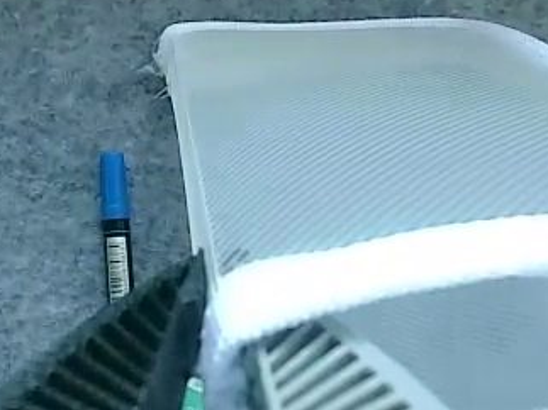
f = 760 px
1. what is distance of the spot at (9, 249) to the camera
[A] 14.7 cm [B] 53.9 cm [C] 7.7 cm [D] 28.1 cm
[D] 28.1 cm
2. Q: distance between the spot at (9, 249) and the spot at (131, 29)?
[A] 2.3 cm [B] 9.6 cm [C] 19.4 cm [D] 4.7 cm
[B] 9.6 cm
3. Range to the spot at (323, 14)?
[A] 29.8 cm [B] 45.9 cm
[A] 29.8 cm
